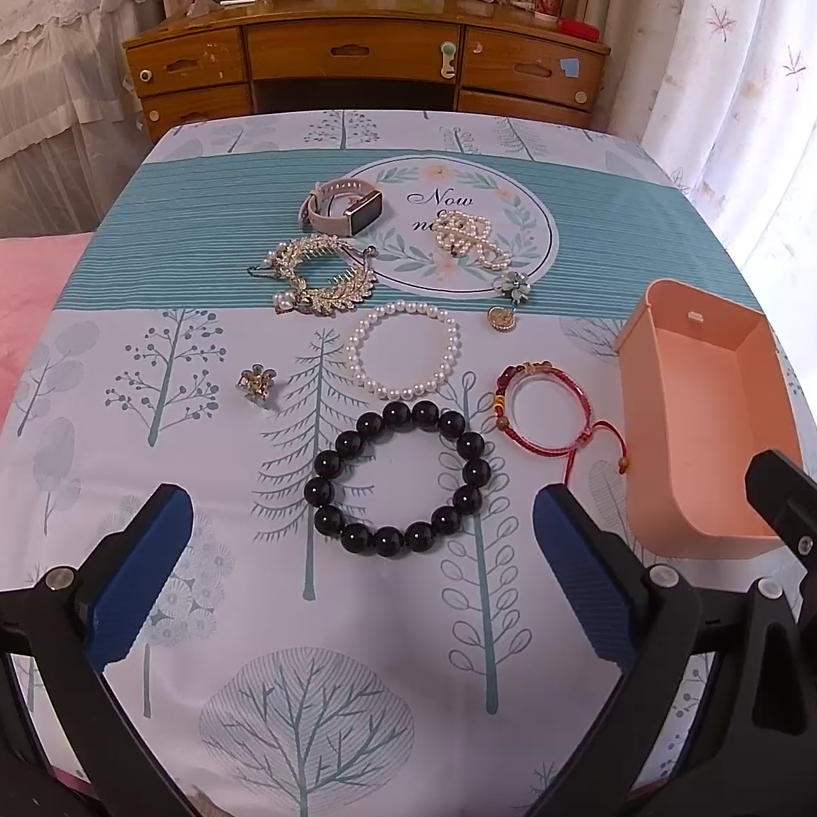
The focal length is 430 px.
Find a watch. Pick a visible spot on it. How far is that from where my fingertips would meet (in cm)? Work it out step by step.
Where the fingertips would meet: at (364, 470), depth ≈ 13.1 cm
Watch: at (366, 208), depth ≈ 32.7 cm
Forward = object depth - fingertip depth = 32.7 - 13.1 = 19.6 cm
Right of the fingertips ≈ 0.2 cm
Down from the fingertips ≈ -15.4 cm
Straight-line distance = √(forward² + right² + down²) = √(19.6² + 0.2² + (-15.4)²) = 24.9 cm
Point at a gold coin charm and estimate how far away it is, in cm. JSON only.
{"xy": [502, 318], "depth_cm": 27.9}
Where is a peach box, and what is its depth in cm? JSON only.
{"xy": [704, 390], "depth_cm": 24.2}
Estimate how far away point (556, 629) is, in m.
0.17
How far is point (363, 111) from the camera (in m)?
0.49
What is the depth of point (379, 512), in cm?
21.1
